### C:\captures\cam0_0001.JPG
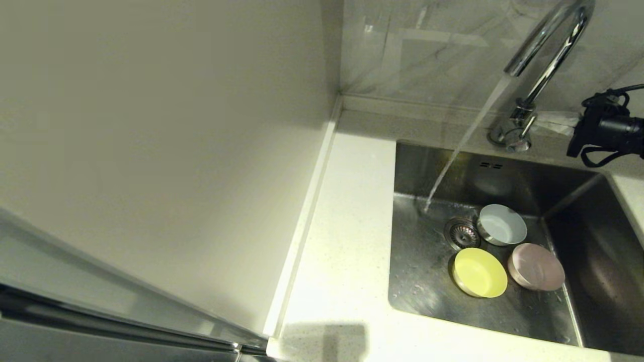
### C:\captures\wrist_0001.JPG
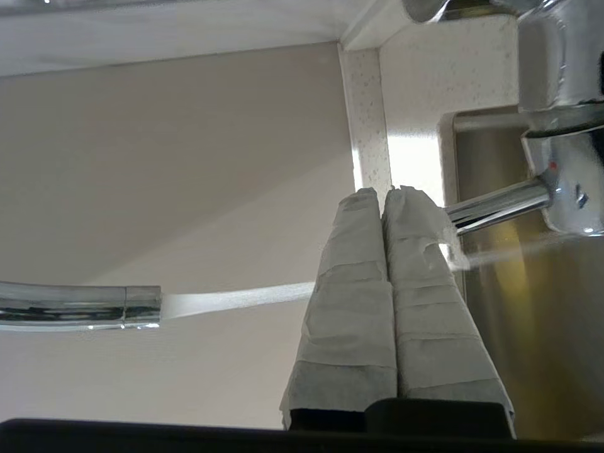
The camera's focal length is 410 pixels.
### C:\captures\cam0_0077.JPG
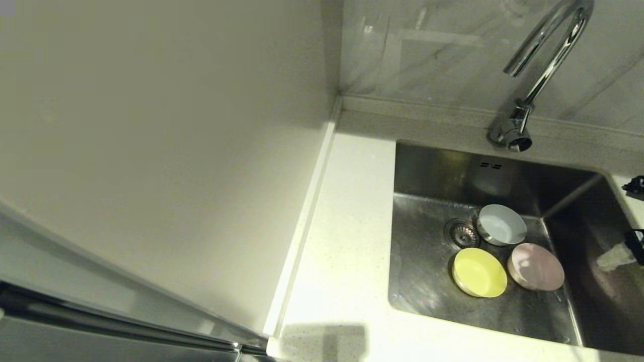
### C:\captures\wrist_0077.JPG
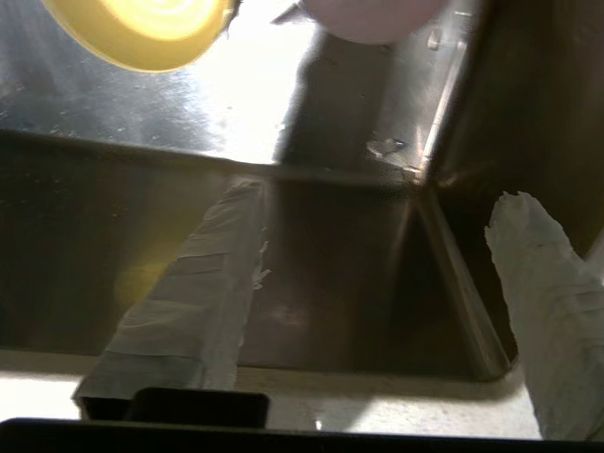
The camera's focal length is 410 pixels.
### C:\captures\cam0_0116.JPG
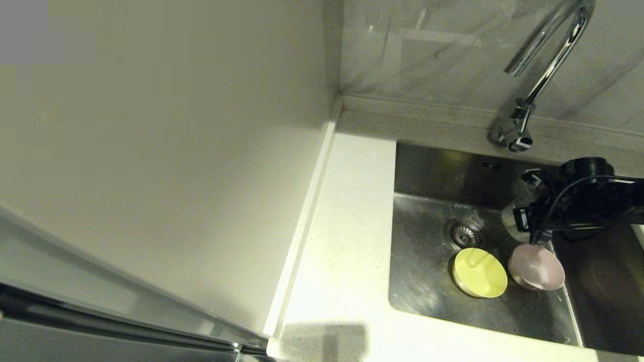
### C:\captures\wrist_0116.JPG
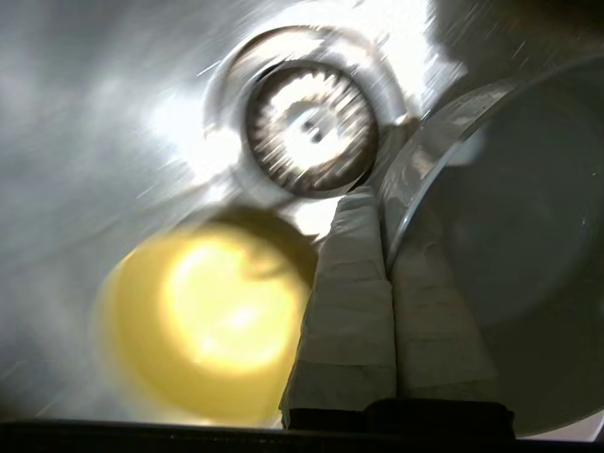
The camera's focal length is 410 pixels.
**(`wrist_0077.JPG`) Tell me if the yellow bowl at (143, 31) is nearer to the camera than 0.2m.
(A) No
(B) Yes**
A

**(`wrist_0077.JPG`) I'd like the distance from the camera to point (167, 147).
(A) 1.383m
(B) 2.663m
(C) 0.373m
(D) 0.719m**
C

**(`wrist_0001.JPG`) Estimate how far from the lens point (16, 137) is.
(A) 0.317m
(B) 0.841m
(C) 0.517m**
C

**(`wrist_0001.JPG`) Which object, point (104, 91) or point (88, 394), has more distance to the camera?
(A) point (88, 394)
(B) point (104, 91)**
A

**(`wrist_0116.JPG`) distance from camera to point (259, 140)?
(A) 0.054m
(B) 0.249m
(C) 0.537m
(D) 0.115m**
B

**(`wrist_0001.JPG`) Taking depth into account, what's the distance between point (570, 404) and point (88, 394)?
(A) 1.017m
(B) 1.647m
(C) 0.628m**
C

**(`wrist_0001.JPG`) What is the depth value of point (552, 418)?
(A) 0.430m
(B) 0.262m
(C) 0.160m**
A

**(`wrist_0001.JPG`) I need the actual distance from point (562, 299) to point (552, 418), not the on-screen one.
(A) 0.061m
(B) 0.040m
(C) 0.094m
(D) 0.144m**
D

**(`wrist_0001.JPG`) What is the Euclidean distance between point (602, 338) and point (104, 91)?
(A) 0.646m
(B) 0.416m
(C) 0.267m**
A

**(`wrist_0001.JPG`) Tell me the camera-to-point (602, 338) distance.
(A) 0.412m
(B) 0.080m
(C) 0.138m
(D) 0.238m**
A

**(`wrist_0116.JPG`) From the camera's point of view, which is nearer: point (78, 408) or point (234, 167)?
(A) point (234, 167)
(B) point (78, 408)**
A

